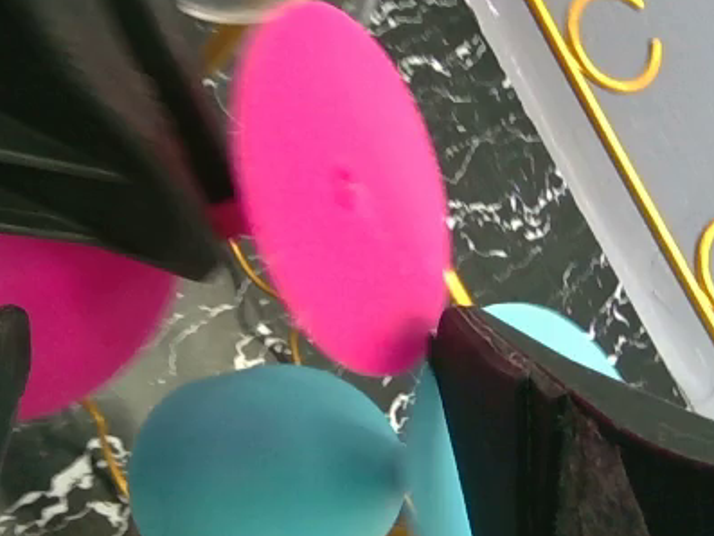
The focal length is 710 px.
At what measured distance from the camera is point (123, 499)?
42.8 cm

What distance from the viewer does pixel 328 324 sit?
0.123 metres

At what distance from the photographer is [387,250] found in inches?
5.80

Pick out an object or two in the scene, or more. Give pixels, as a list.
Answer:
- blue glass bowl (259,477)

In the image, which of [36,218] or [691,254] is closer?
[36,218]

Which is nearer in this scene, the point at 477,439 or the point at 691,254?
the point at 477,439

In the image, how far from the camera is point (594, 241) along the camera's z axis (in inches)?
27.97

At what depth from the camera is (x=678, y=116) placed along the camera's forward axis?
0.633 meters

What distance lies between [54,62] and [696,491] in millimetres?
96

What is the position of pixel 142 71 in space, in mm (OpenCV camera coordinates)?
(-42, -39, 134)

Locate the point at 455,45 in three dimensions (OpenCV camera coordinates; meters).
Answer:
(0.091, -0.208, 0.669)

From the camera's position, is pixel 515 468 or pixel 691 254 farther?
pixel 691 254

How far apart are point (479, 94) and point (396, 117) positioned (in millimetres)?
533

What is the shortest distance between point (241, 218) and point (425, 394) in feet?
0.180

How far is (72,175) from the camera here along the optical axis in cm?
13.2

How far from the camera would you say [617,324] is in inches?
27.65

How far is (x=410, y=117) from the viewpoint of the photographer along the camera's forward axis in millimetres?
170

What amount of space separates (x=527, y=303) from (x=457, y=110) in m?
0.183
